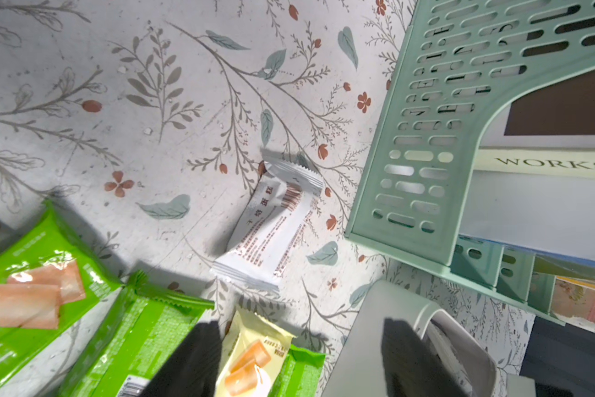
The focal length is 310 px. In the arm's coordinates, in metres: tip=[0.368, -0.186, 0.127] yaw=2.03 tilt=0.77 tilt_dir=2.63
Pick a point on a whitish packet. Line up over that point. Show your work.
Whitish packet: at (253, 261)
Going straight down, the gripper lands at: (178, 244)
Error right in the image: about 0.039 m
Error up in the image: about -0.012 m
Image right, in the arm's axes = (cos(yaw), sin(yaw)) = (cos(2.03), sin(2.03)) = (-0.443, 0.896)
Image up, in the arm's axes = (-sin(yaw), cos(yaw)) = (-0.896, -0.443)
Move = error right * image right + error up * image up = 0.039 * (-0.443, 0.896) + (-0.012) * (-0.896, -0.443) = (-0.007, 0.040) m
Target = tip + move = (0.368, -0.186) + (-0.007, 0.040) = (0.361, -0.146) m
Length of the move = sqrt((-0.007)^2 + 0.040^2) = 0.041 m
Already lined up (within 0.02 m)? 0.041 >= 0.02, so no
